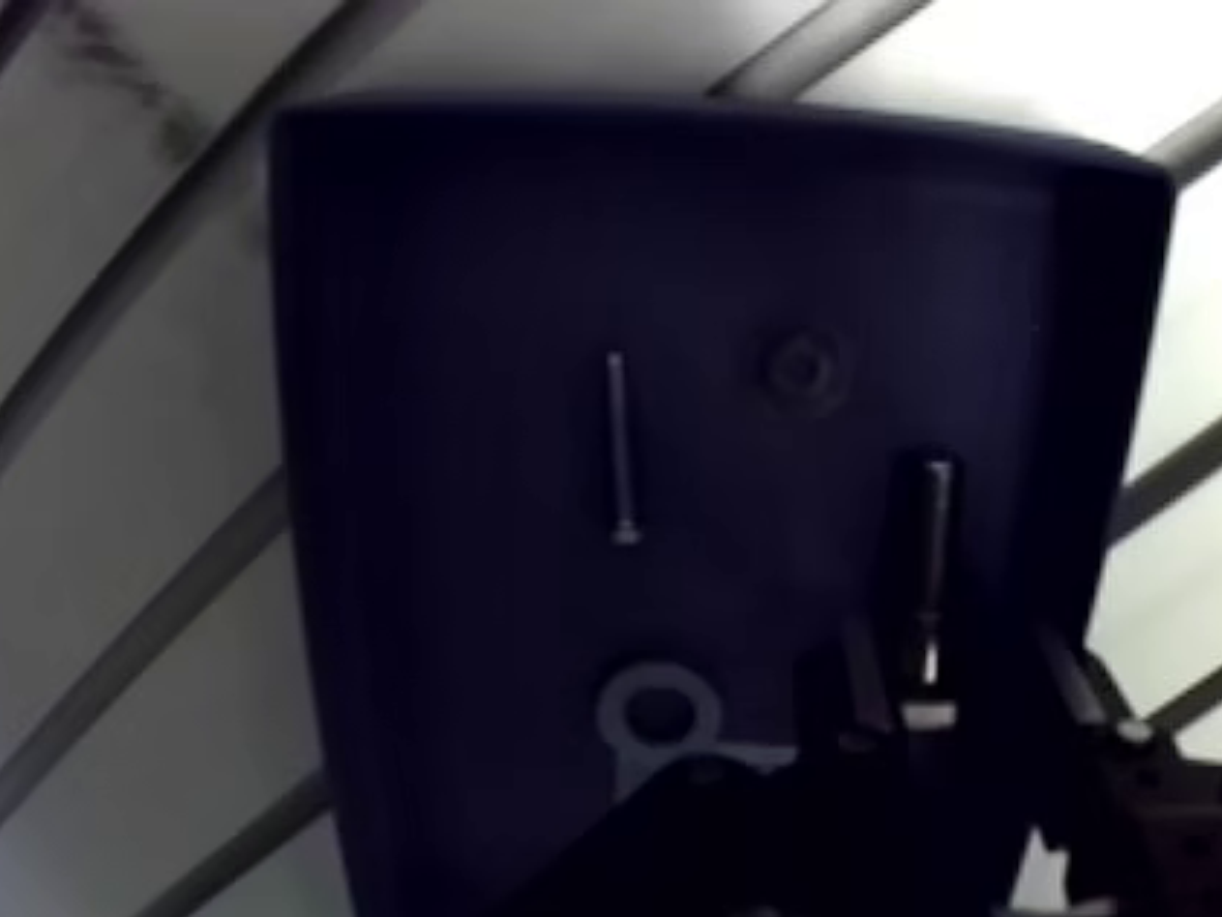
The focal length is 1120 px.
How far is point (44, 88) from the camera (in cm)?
15.2
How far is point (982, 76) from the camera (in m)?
0.162
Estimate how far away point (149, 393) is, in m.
0.179
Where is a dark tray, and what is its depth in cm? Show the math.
Location: (721, 239)
Opposite edges: (297, 541), (1101, 541)
Apparent size = 1101 - 297 = 804 px
True size ~ 12.6 cm
Depth = focal length * true size / apparent size = 1120 * 12.6 / 804 = 17.6 cm
